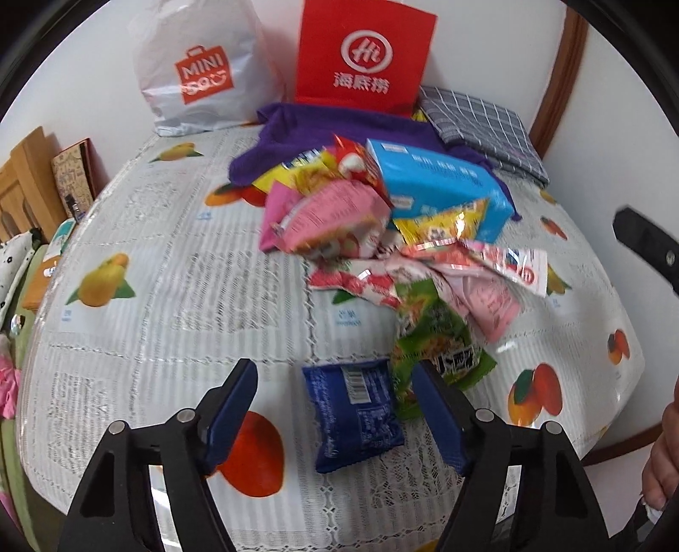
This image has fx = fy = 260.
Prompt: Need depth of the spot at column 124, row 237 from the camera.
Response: 19.9 cm.

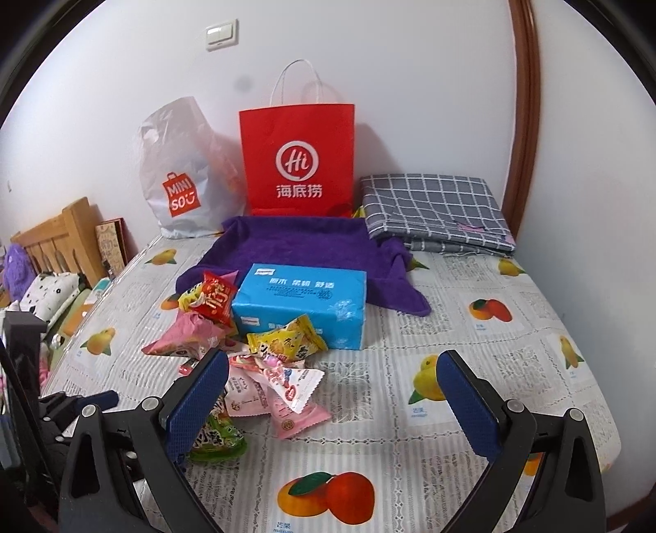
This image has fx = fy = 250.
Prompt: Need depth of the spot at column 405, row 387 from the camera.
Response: 25.0 cm.

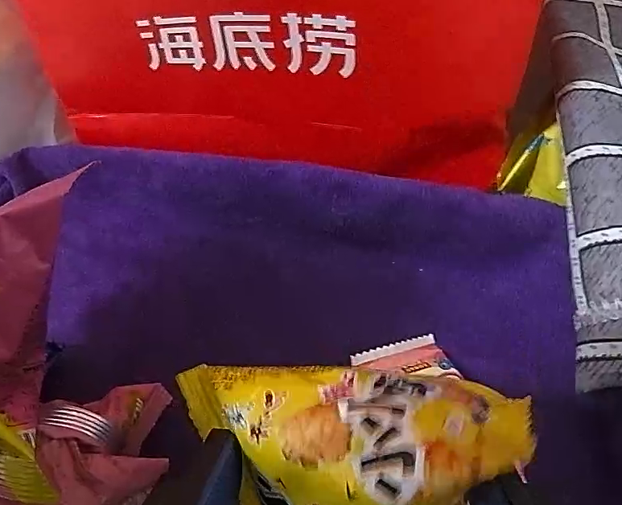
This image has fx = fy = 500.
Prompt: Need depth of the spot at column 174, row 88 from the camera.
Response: 21.3 cm.

